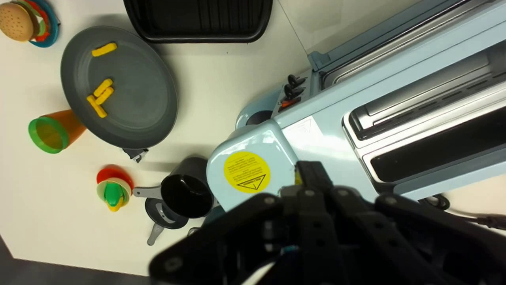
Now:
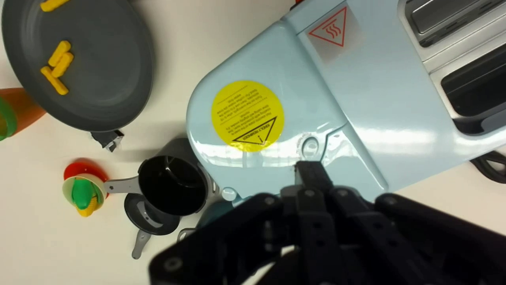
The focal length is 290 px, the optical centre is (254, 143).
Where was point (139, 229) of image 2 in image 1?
[155, 223]
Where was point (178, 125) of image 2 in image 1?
[193, 147]
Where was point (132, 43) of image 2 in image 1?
[161, 85]
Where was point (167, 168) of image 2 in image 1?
[181, 180]
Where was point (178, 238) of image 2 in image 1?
[188, 234]
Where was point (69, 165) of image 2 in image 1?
[102, 169]
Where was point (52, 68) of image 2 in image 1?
[96, 97]
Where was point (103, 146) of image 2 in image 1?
[131, 158]
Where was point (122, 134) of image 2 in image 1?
[147, 150]
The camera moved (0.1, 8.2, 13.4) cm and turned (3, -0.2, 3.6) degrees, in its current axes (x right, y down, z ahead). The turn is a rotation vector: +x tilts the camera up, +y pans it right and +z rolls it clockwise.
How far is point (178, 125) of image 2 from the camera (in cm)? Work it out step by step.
In image 1: (193, 147)
Lens distortion: small
Without the rotation = (193, 147) rotated by (-3, 0.2, -3.6) degrees = (195, 166)
Disparity in y = 166 - 125 = 41 px
Pixels from centre = 166 - 143 = 23 px
Depth = (focal length · move down - pixels from centre · move ahead) / disparity = (290 · 8.2 - 23 · 13.4) / 41 = (2378 - 308.2) / 41 = 2069.8 / 41 = 50.5 cm
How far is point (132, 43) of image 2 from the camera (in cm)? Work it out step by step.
In image 1: (161, 85)
Lens distortion: small
Without the rotation = (161, 85) rotated by (-3, 0.2, -3.6) degrees = (160, 107)
Disparity in y = 107 - 43 = 64 px
Pixels from centre = 107 - 143 = -36 px
Depth = (focal length · move down - pixels from centre · move ahead) / disparity = (290 · 8.2 - (-36) · 13.4) / 64 = (2378 - (-482.4)) / 64 = 2860.4 / 64 = 44.7 cm
